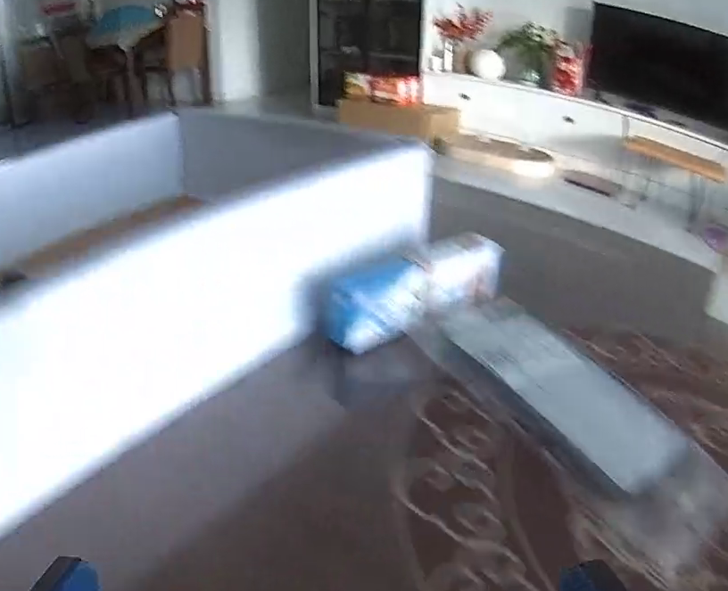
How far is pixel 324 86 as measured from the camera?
364.1 centimetres

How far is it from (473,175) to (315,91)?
1.651m

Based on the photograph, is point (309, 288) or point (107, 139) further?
point (107, 139)

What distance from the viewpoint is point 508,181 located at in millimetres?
2542

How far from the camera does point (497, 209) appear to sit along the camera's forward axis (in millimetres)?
599

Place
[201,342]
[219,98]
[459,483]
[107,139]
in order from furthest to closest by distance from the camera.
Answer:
[219,98] > [107,139] > [201,342] > [459,483]

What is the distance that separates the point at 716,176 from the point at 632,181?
53.5 centimetres

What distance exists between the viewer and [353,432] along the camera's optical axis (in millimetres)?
281

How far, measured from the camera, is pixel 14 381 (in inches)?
7.56

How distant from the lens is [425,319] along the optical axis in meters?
0.364

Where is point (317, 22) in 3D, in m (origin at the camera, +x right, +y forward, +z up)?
(-0.289, 3.520, 1.939)

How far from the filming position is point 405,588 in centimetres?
19.9

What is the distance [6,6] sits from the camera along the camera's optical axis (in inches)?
156.46

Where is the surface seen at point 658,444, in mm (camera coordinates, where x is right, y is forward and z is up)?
(163, 261, -73)

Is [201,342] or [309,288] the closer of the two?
[201,342]

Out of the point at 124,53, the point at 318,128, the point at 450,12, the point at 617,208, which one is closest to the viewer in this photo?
the point at 318,128

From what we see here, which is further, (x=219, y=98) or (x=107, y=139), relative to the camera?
(x=219, y=98)

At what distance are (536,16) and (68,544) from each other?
3.307 m

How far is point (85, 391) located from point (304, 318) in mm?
155

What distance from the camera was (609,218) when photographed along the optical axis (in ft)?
7.263

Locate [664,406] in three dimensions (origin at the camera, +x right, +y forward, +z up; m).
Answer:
(0.194, 0.310, -0.062)

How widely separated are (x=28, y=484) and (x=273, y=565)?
4.82 inches

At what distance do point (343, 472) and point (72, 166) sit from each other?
0.407 meters
